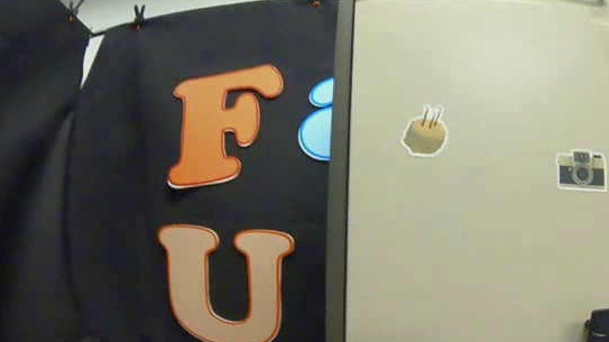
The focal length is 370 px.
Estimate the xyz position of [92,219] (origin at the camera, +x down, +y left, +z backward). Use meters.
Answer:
(0.113, 0.505, -0.735)

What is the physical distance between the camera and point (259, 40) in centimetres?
85.0

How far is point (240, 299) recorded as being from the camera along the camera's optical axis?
70.9 centimetres

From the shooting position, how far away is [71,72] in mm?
769

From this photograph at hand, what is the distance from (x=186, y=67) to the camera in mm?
863

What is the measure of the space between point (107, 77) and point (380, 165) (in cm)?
87.6

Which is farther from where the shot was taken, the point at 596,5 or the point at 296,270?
the point at 296,270

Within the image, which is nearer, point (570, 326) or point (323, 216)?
point (570, 326)

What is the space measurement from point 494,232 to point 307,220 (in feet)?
1.551

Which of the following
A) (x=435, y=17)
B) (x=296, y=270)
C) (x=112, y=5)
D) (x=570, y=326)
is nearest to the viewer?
(x=570, y=326)

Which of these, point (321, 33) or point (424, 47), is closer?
point (424, 47)

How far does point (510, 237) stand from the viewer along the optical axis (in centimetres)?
28.2

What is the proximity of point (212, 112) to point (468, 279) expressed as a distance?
2.291ft

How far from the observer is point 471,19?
1.117 ft

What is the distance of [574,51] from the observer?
1.025ft

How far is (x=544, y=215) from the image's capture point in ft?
0.918

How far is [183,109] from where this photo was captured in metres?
0.830

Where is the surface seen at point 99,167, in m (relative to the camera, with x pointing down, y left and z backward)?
(-0.021, 0.503, -0.776)

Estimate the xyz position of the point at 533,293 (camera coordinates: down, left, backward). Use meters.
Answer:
(0.127, -0.210, -0.266)

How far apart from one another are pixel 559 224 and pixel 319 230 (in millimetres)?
497

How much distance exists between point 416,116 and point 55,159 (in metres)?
0.796

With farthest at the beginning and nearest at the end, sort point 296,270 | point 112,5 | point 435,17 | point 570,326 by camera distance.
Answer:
point 112,5 → point 296,270 → point 435,17 → point 570,326

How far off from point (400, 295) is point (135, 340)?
733 millimetres
